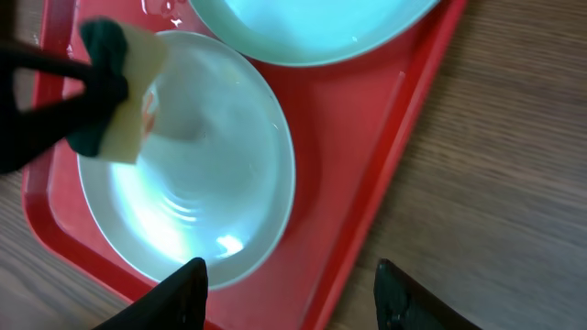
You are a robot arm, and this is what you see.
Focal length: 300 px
[request] To drag the sponge away from the centre of the photo, which way should it be pulled, right or left?
[reply] left
[request] If a perception system reported the sponge's side relative to the gripper in the camera view with left and right swapped by a bug, which side would it report, left or right?
[reply] right
[request] After turning this image 90 degrees to the right, is the white plate at pixel column 188, row 205 in the top or bottom half?
[reply] top
